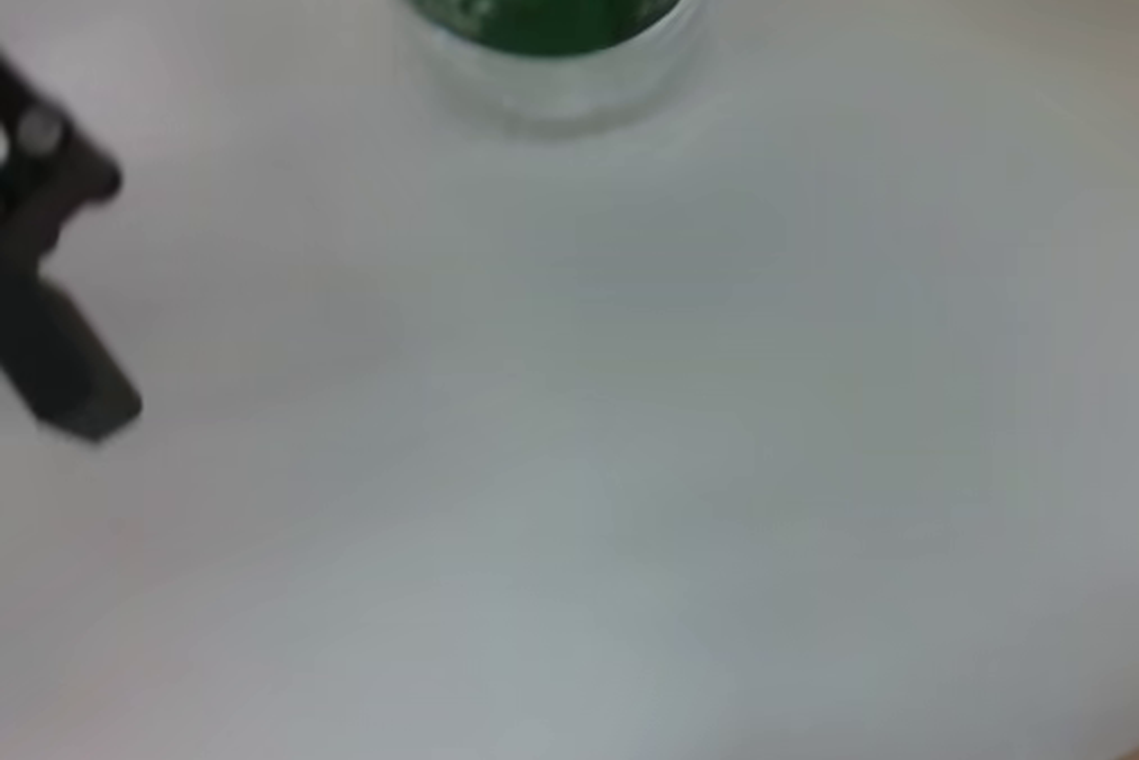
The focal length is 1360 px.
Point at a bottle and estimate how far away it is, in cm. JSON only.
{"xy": [571, 32], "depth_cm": 22.0}
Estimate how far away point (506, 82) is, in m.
0.236
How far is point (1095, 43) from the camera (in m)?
0.266
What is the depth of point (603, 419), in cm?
24.3
